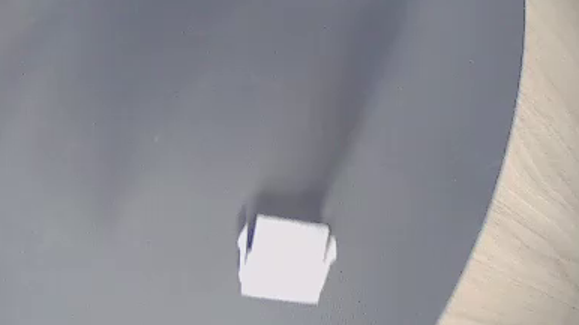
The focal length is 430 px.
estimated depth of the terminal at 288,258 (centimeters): 13
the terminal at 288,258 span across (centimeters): 3
